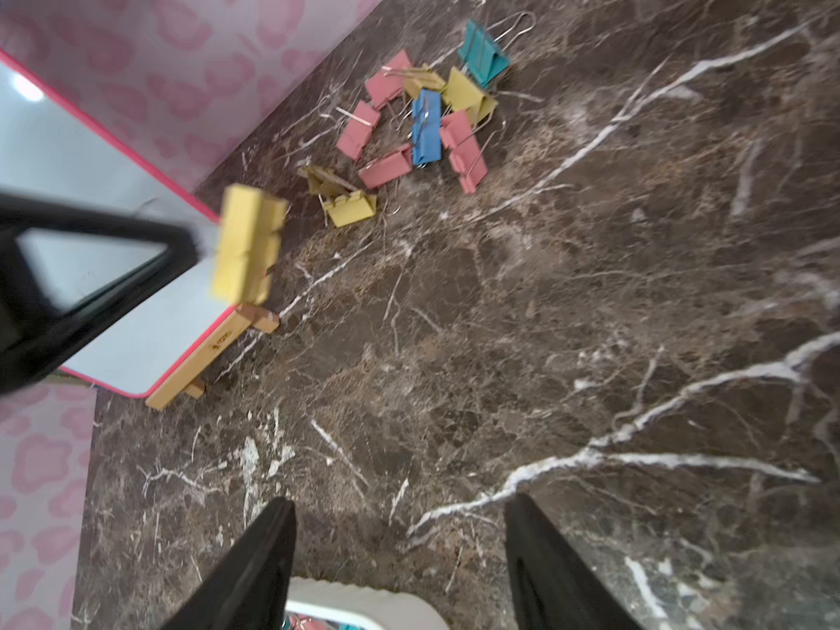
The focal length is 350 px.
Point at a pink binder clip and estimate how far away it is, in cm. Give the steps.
Position in the image: (385, 169)
Endpoints: (364, 182), (411, 155)
Size in the image = √((411 - 364)² + (182 - 155)²) = 54 px
Actual size ≈ 5.3 cm
Distance = focal length · actual size / size in the image = 350 · 5.3 / 54 = 34.4 cm
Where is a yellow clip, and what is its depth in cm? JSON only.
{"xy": [252, 221], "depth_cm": 17.5}
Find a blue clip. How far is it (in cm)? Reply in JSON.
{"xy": [427, 110], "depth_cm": 30.9}
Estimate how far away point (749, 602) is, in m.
0.17
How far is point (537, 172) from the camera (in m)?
0.27
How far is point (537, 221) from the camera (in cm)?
25.8
